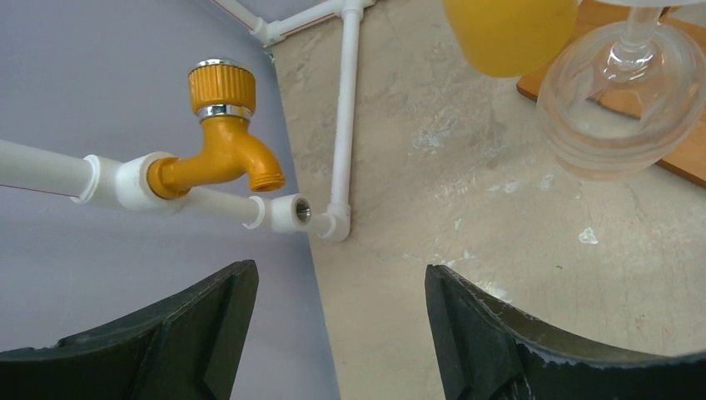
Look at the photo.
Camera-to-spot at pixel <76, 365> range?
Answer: It's 0.052 m away.
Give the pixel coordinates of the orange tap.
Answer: <226, 150>
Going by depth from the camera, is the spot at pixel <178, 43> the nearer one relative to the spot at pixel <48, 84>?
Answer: Nope
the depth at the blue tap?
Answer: I can't spot any blue tap.
